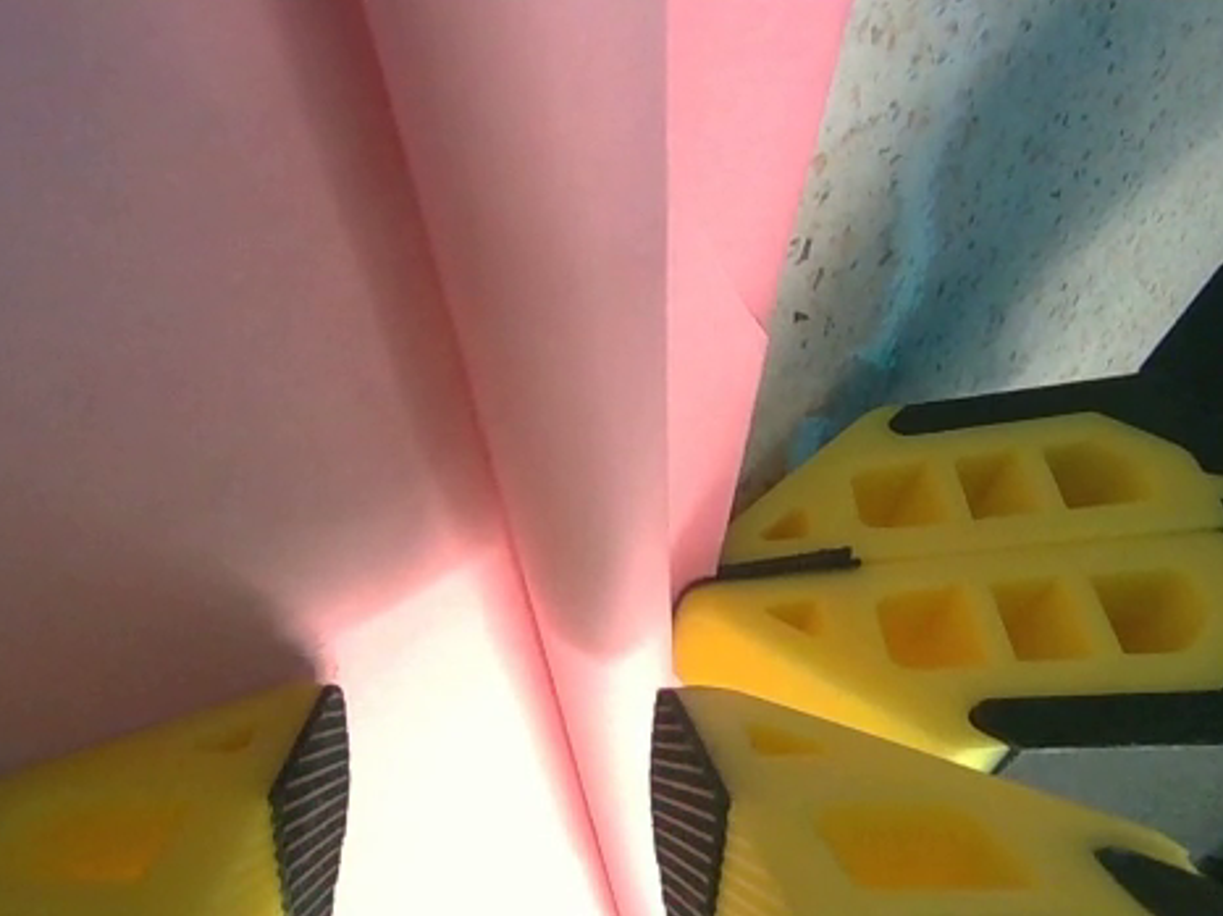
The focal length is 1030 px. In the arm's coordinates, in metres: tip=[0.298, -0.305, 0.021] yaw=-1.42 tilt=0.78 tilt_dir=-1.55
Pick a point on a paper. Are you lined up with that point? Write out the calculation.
Paper: at (166, 203)
Where the gripper would land if it went straight down: (412, 661)
Error right in the picture ≈ -0.016 m
Error up in the picture ≈ 0.054 m
Picture right, in the arm's axes = (cos(yaw), sin(yaw)) = (cos(-1.42), sin(-1.42)) = (0.150, -0.989)
Picture up, in the arm's axes = (-sin(yaw), cos(yaw)) = (0.989, 0.150)
Move = error right × picture right + error up × picture up = -0.016 × (0.150, -0.989) + 0.054 × (0.989, 0.150) = (0.051, 0.024) m
New position = tip + move = (0.298, -0.305) + (0.051, 0.024) = (0.349, -0.281) m
Length of the move = √(0.051² + 0.024²) = 0.056 m
Lined up (within 0.02 m)? 0.056 ≥ 0.02, so no
